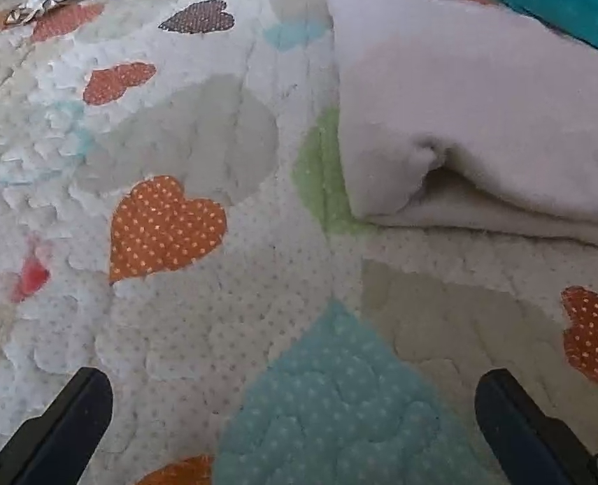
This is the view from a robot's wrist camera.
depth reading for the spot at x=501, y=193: 154 millimetres
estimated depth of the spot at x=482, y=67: 186 millimetres
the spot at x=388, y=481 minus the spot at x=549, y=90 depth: -70 millimetres
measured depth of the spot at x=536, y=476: 71 millimetres
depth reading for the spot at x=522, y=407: 86 millimetres
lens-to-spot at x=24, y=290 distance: 152 millimetres
